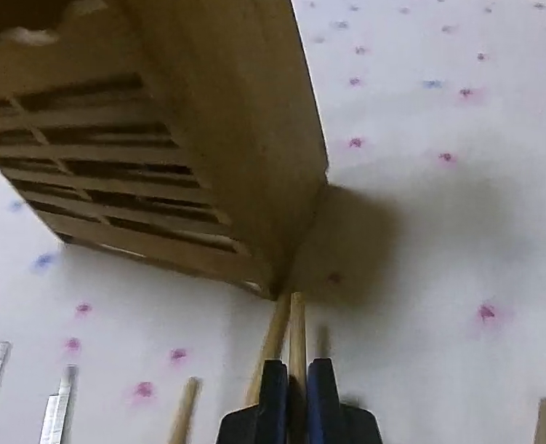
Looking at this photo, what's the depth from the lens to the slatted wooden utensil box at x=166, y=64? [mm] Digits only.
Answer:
97
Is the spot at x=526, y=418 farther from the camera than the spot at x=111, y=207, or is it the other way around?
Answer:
spot at x=111, y=207
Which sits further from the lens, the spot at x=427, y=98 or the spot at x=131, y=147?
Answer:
spot at x=427, y=98
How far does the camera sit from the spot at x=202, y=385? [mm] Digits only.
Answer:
145
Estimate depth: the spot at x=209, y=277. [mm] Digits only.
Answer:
175
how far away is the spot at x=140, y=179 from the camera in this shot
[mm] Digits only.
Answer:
137
